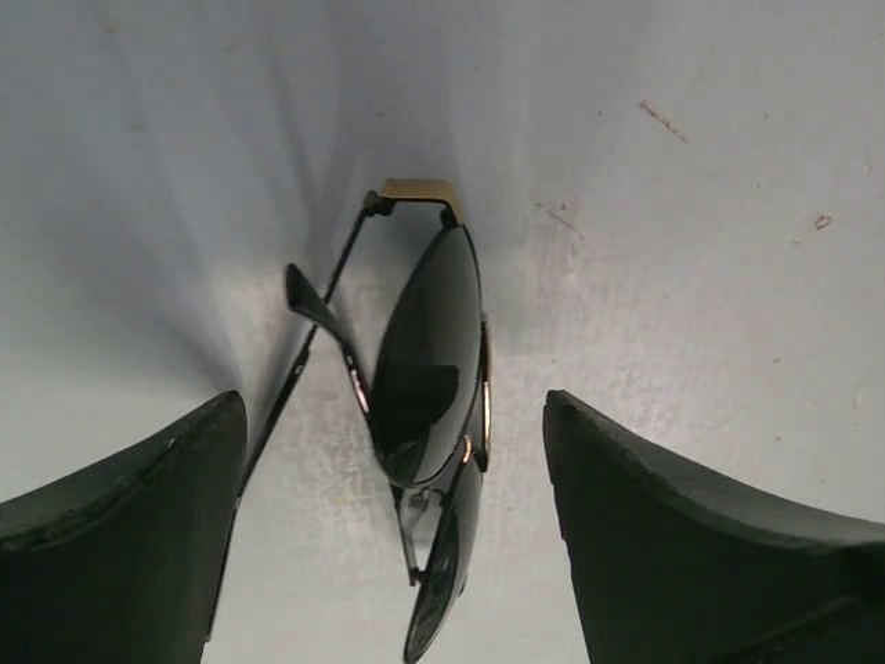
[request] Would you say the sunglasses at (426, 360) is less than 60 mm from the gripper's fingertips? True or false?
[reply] True.
